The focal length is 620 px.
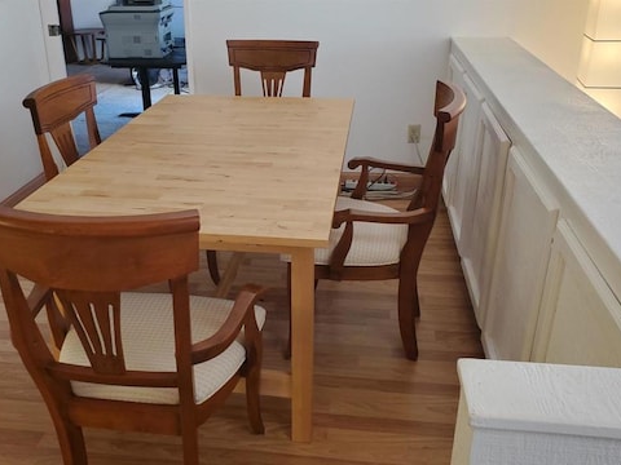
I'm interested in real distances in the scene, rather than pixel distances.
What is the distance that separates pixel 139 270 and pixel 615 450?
0.77 metres

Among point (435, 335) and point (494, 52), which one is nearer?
point (435, 335)

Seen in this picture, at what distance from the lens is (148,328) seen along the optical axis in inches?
61.3

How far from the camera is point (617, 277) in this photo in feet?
3.69

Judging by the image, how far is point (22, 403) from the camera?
202 cm

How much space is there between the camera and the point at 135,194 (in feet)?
5.65

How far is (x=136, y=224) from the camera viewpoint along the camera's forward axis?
103cm

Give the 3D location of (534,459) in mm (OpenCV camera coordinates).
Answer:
(274, 277, 773)

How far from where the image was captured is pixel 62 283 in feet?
3.59

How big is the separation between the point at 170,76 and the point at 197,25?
3.66 m

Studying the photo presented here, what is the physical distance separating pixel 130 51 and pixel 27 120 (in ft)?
4.22

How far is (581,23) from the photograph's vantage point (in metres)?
3.52

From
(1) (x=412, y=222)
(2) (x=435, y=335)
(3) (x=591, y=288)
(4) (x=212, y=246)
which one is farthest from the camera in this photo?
(2) (x=435, y=335)

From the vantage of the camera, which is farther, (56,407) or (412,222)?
(412,222)

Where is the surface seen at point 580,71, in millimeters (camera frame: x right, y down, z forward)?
(1526, -914, 3604)

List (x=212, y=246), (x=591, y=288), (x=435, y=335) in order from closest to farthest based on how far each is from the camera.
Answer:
1. (x=591, y=288)
2. (x=212, y=246)
3. (x=435, y=335)

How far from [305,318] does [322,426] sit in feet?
1.49

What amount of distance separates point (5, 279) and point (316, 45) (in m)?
2.09

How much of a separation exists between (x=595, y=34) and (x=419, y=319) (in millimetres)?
2025

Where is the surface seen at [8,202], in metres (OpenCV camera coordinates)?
(-1.72, -0.17, 3.45)

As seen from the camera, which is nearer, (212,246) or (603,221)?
(603,221)

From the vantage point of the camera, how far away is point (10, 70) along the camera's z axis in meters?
3.44

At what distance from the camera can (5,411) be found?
199 centimetres
